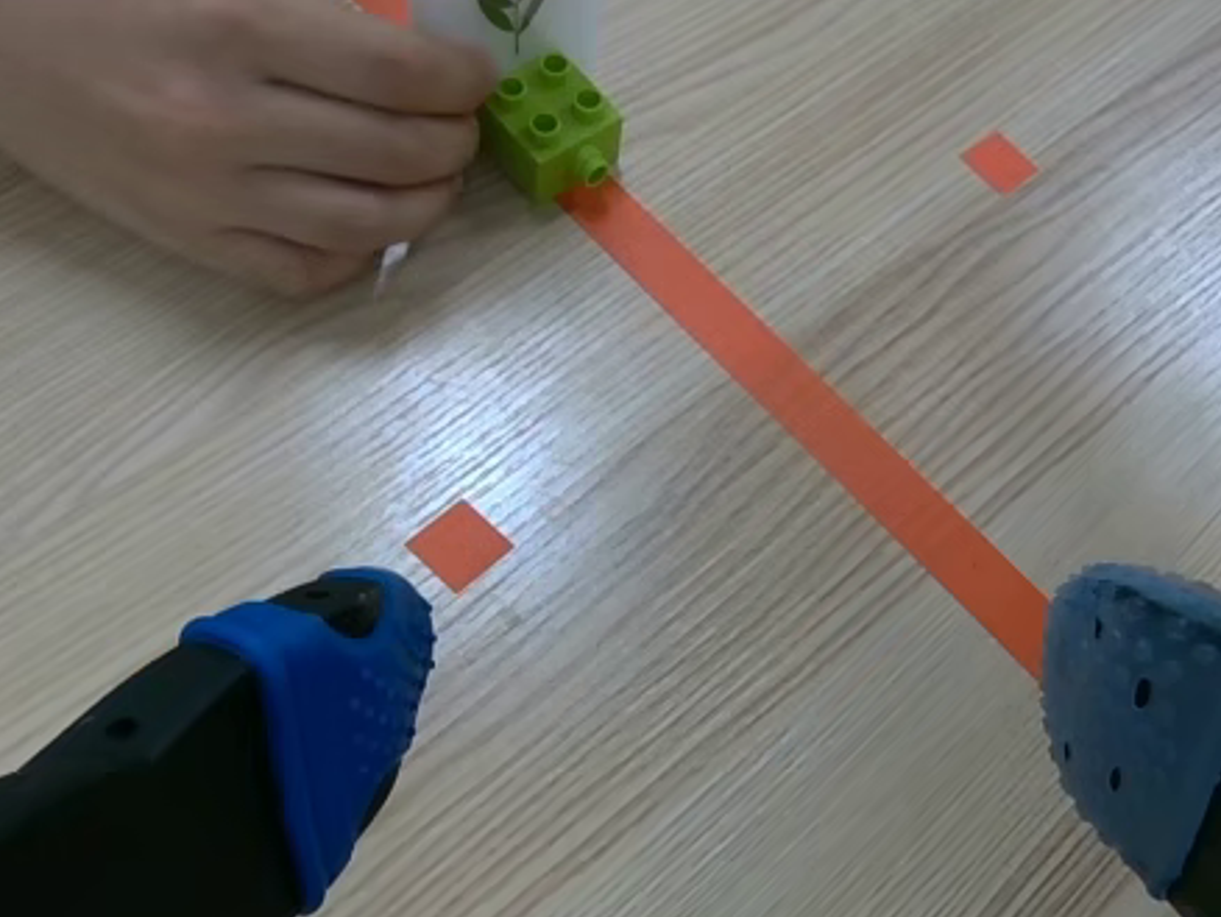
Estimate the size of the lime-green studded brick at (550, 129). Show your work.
Physical size ≈ 3.9 cm
Endpoints: (505, 79), (598, 182)
Apparent size = √((598 - 505)² + (182 - 79)²) = 139 px
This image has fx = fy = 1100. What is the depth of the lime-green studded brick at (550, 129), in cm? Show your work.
Depth = focal length × physical size / apparent size = 1100 × 3.9 / 139 = 30.9 cm
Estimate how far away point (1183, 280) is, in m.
0.33
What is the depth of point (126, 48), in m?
0.26
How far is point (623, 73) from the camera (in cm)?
34.5
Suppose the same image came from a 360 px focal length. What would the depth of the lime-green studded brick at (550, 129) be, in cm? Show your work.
Depth = focal length × physical size / apparent size = 360 × 3.9 / 139 = 10.1 cm
